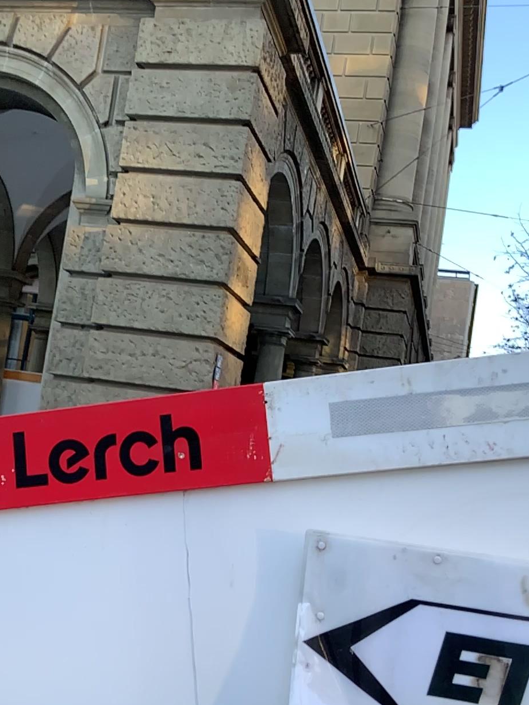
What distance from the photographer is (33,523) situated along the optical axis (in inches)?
55.3

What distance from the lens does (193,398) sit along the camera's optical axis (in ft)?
4.58

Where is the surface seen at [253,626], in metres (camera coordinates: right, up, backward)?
(-0.02, -0.40, -1.33)

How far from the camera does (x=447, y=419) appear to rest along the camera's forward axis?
1.31 metres

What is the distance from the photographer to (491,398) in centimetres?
130

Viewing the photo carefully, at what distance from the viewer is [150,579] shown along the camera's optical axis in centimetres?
137

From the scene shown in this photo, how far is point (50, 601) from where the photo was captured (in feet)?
4.55

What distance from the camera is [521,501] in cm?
130

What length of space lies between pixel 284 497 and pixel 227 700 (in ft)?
0.99

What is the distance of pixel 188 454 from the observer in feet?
4.47

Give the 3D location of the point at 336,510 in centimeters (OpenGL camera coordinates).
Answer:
(10, -23, -134)

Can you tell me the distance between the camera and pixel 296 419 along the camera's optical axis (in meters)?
1.35

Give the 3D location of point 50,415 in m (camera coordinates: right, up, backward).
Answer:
(-0.33, -0.10, -1.41)
